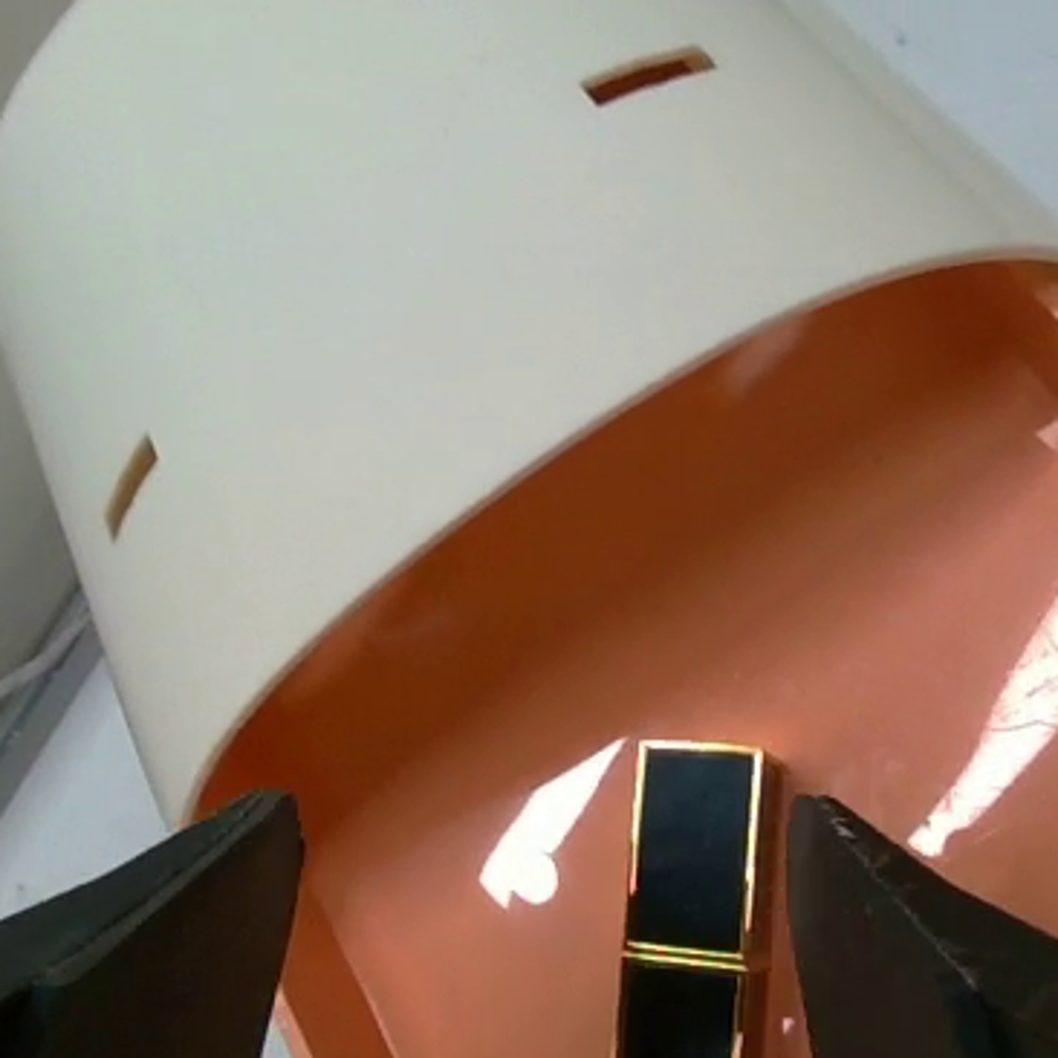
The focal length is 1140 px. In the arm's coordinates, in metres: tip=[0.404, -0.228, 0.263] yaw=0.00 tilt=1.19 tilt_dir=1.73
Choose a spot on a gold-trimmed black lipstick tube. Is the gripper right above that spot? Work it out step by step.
Gold-trimmed black lipstick tube: pixel (692, 984)
Spot straight below the gripper: (660, 868)
Gap right in the image ~ 0.005 m
Gap up in the image ~ -0.020 m
Image right, in the arm's axes = (cos(yaw), sin(yaw)) = (cos(0.00), sin(0.00)) = (1.000, 0.000)
Image up, in the arm's axes = (-sin(yaw), cos(yaw)) = (0.000, 1.000)
Move = gap right * image right + gap up * image up = 0.005 * (1.000, 0.000) + (-0.020) * (0.000, 1.000) = (0.005, -0.020) m
Target = tip + move = (0.404, -0.228) + (0.005, -0.020) = (0.409, -0.248) m
Length of the move = sqrt(0.005**2 + (-0.020)**2) = 0.021 m
Lined up (within 0.02 m)? 0.021 >= 0.02, so no
